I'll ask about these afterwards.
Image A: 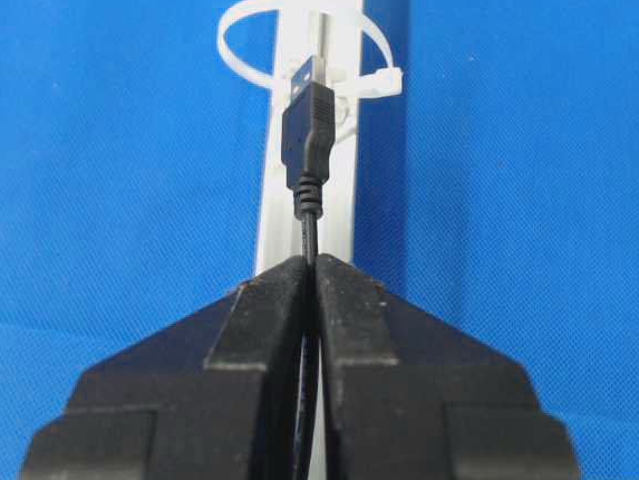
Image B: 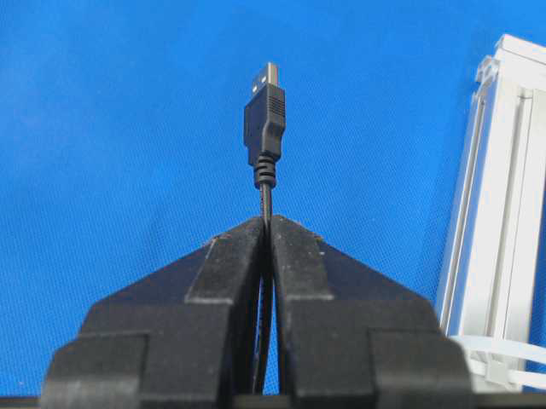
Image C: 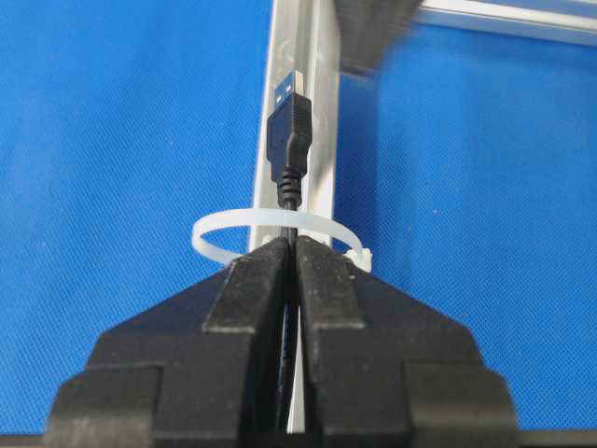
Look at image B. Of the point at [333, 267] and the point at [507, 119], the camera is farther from the point at [507, 119].
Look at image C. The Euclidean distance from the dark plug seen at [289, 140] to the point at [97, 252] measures 115 mm.
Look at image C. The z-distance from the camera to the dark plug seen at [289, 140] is 154 mm.
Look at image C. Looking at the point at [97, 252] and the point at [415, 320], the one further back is the point at [97, 252].
